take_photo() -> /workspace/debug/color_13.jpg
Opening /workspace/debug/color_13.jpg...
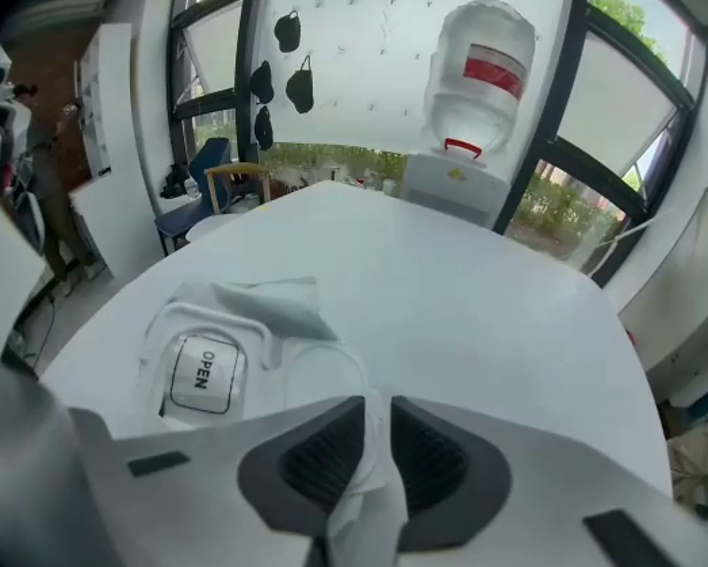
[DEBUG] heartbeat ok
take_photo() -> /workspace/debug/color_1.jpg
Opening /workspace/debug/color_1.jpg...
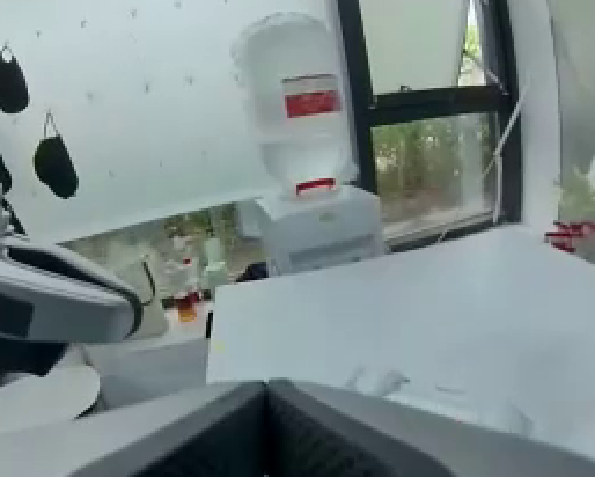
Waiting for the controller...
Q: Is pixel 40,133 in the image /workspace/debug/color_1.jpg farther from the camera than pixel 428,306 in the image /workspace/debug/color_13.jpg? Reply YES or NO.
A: YES
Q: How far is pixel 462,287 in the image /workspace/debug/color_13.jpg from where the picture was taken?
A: 0.230 m
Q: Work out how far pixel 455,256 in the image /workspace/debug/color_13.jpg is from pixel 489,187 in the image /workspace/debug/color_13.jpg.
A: 0.356 m
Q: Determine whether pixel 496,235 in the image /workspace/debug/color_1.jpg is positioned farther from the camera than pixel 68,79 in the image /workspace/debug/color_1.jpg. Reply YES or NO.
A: NO
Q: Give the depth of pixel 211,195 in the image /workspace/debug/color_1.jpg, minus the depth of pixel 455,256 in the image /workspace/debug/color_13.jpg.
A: 1.154 m
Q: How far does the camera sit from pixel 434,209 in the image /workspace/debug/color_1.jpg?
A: 1.923 m
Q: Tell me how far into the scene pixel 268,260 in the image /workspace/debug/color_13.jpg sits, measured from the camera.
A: 0.235 m
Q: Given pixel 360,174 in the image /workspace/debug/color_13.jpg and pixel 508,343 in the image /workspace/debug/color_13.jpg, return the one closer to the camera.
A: pixel 508,343 in the image /workspace/debug/color_13.jpg
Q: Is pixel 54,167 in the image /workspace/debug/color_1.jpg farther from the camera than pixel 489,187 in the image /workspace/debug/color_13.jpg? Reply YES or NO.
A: YES
